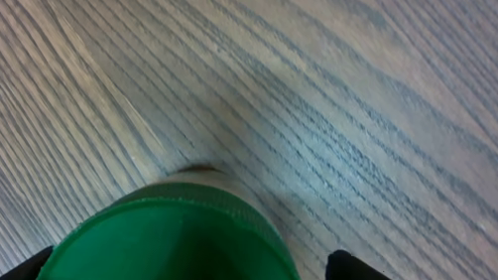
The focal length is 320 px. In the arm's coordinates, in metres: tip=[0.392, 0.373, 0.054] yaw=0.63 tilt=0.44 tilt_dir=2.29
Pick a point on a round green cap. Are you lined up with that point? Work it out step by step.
Round green cap: at (174, 262)
Spot straight below the gripper: (204, 265)
Error right in the picture: about -0.005 m
Error up in the picture: about 0.010 m
Picture right, in the arm's axes = (cos(yaw), sin(yaw)) = (cos(0.63), sin(0.63)) = (0.808, 0.589)
Picture up, in the arm's axes = (-sin(yaw), cos(yaw)) = (-0.589, 0.808)
Move = error right * picture right + error up * picture up = -0.005 * (0.808, 0.589) + 0.010 * (-0.589, 0.808) = (-0.010, 0.005) m
Target = tip + move = (0.392, 0.373) + (-0.010, 0.005) = (0.382, 0.378) m
Length of the move = sqrt((-0.010)^2 + 0.005^2) = 0.011 m
Lined up (within 0.02 m)? 0.011 < 0.02, so yes
